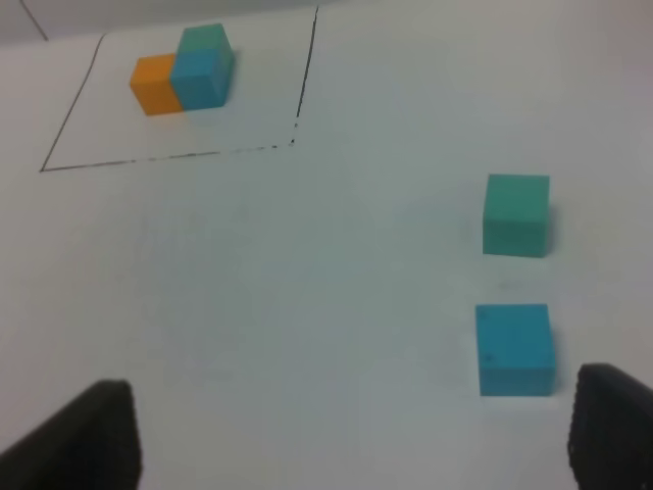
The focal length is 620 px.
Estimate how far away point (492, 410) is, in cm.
35.0
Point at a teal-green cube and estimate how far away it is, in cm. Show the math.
Position in the image: (515, 214)
Opposite edges: (514, 255), (517, 175)
Span in pixels = sqrt((517 - 514)^2 + (255 - 175)^2) = 80 px
Actual span: about 5.2 cm
Depth = focal length * actual span / span in pixels = 620 * 5.2 / 80 = 40.3 cm
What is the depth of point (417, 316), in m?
0.40
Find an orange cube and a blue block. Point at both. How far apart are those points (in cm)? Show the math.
Orange cube: at (150, 84), depth: about 55.9 cm
Blue block: at (513, 332), depth: about 34.1 cm
Gap in the image plane: about 32.3 cm
Depth gap = 55.9 - 34.1 = 21.8 cm
Straight-line distance = sqrt(gap in the image plane^2 + depth gap^2) = sqrt(32.3^2 + 21.8^2) = 39.0 cm
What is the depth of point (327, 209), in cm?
47.1
